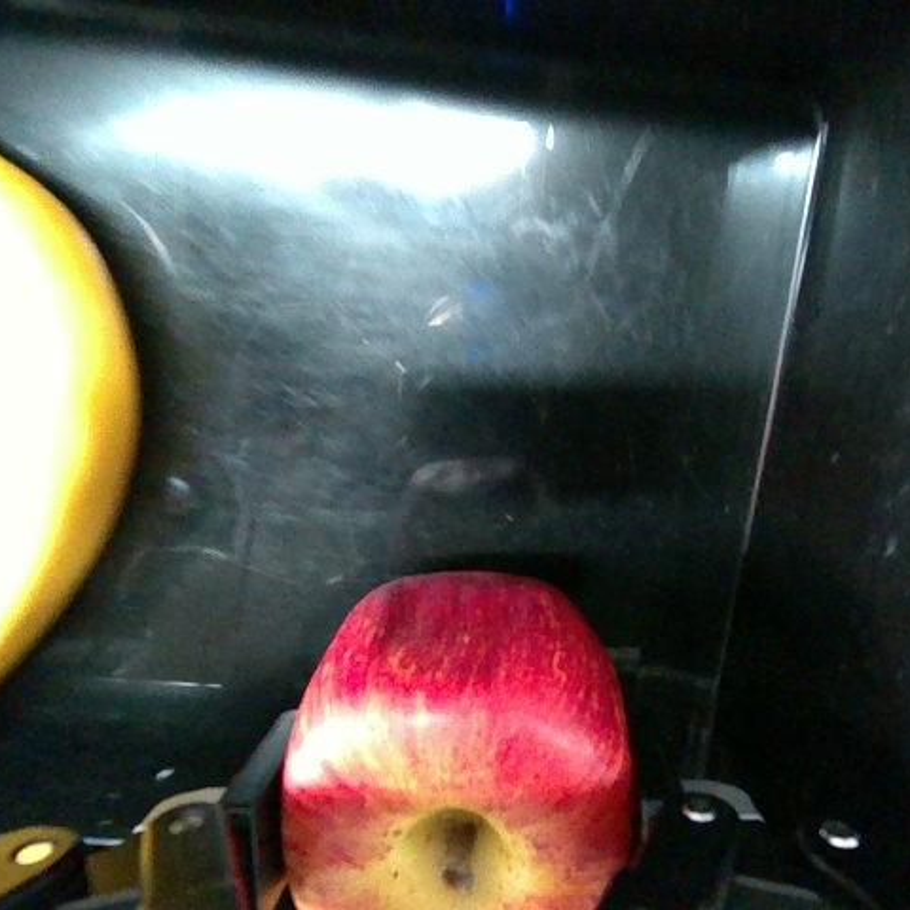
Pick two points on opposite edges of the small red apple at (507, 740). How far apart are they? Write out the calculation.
Real size: about 5.9 cm
Edges: (289, 740), (630, 740)
Size in the image = 630 - 289 = 341 px
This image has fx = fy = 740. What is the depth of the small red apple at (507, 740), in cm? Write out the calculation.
Distance = focal length * real size / size in the image = 740 * 5.9 / 341 = 12.8 cm
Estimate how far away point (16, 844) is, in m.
0.103
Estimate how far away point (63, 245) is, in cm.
15.3
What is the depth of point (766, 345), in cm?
18.0
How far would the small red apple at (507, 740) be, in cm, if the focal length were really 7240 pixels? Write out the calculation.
Distance = focal length * real size / size in the image = 7240 * 5.9 / 341 = 125.3 cm
